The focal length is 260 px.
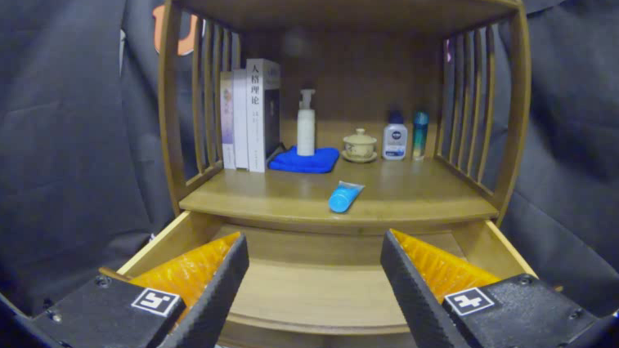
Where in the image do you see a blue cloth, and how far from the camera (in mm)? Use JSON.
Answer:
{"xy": [303, 161], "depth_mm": 576}

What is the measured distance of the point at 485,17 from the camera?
0.288 m

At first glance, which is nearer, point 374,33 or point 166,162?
point 166,162

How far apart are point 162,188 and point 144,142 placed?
266mm

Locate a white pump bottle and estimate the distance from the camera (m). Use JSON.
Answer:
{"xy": [305, 122], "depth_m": 0.624}

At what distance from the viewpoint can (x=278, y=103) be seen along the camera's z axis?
635 millimetres

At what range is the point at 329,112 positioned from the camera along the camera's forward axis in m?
0.647

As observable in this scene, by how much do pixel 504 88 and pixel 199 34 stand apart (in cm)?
103.3

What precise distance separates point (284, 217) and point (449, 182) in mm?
333

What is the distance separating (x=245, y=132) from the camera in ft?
1.742

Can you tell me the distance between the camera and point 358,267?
406 millimetres

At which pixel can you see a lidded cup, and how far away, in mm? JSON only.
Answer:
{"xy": [360, 146], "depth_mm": 595}

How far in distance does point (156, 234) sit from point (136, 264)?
112.3 centimetres

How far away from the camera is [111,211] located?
97.4cm

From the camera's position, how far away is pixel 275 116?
625mm

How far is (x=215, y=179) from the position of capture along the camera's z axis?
50.8 centimetres

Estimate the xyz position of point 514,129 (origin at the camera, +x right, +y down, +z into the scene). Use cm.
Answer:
(30.2, -6.0, 29.5)

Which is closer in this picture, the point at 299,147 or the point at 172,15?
the point at 172,15

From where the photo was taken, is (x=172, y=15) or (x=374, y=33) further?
(x=374, y=33)

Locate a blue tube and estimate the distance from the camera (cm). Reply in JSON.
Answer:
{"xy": [345, 197], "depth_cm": 39.2}

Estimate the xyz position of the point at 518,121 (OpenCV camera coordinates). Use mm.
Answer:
(301, -72, 282)

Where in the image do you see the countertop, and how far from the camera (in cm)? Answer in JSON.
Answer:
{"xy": [410, 195], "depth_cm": 43.7}
